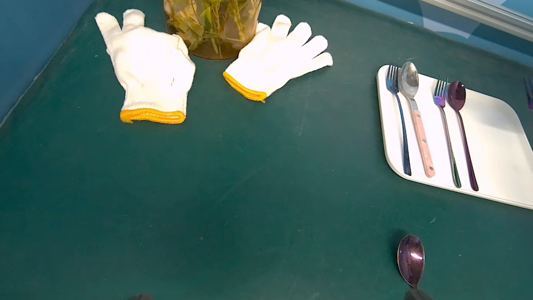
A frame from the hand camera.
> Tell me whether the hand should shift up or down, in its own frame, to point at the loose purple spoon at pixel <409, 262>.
Down
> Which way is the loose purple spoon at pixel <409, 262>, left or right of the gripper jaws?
Right
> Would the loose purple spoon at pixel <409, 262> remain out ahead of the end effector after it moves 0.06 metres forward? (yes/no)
Yes
